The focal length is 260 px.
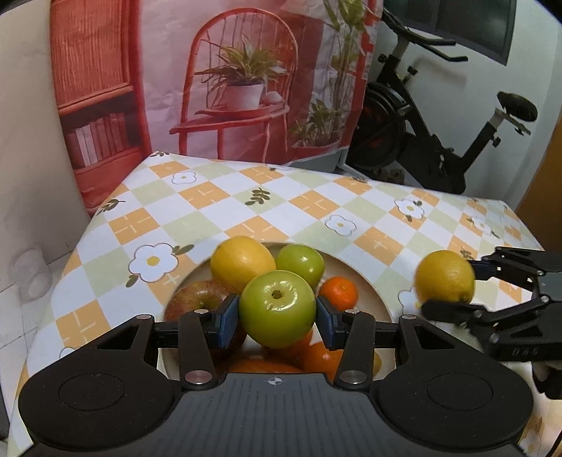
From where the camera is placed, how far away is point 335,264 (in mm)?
258

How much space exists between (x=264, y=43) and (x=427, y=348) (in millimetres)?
840

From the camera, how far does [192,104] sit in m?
0.626

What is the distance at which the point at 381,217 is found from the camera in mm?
374

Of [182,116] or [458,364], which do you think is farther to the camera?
[182,116]

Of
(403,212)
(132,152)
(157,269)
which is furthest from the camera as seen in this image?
(132,152)

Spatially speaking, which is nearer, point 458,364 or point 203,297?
point 458,364

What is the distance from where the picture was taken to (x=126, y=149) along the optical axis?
55.5 cm

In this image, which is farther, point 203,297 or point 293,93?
point 293,93

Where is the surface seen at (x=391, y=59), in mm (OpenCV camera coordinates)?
(580, -887, 995)

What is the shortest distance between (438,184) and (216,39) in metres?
1.164

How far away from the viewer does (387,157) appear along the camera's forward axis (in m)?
1.276

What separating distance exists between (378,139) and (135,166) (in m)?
1.182

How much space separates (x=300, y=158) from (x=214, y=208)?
2.749 ft

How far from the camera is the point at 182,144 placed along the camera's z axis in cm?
68.8

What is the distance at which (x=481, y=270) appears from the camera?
0.190 m

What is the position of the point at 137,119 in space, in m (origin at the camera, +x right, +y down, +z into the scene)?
(-0.337, -0.289, 0.532)

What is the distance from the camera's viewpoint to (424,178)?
46.39 inches

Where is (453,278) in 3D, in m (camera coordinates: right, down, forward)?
(0.139, 0.032, 0.169)

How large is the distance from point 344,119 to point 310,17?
54.7 cm

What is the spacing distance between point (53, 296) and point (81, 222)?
80.1 centimetres

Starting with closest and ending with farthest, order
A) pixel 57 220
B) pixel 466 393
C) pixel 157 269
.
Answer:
pixel 466 393, pixel 157 269, pixel 57 220

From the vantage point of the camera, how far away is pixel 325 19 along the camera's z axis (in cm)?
69.4
